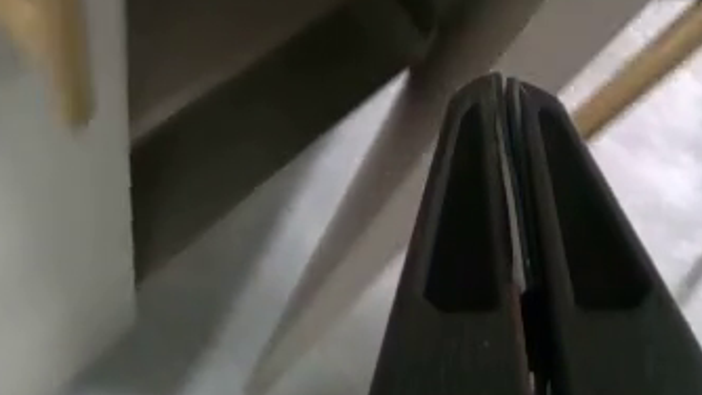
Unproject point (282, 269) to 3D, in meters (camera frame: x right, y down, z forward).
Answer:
(-0.075, 0.082, 0.830)

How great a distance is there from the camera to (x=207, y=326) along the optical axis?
78.0cm

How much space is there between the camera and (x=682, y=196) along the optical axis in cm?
101.5

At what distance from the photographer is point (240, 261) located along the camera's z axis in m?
0.820

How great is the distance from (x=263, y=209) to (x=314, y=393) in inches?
8.79

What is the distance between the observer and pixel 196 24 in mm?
419

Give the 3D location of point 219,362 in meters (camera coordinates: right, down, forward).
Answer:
(-0.133, 0.171, 0.768)

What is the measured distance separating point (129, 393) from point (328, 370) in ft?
0.665

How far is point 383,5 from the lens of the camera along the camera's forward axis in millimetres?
801

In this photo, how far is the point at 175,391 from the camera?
746mm

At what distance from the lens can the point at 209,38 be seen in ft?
1.367

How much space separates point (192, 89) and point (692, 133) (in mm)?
935

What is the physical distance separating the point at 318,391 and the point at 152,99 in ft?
1.570

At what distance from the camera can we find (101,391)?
72.7 cm

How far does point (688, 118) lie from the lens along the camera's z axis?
1.077m

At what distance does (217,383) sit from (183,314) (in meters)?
0.082

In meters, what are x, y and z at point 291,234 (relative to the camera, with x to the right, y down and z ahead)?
(-0.068, 0.042, 0.851)
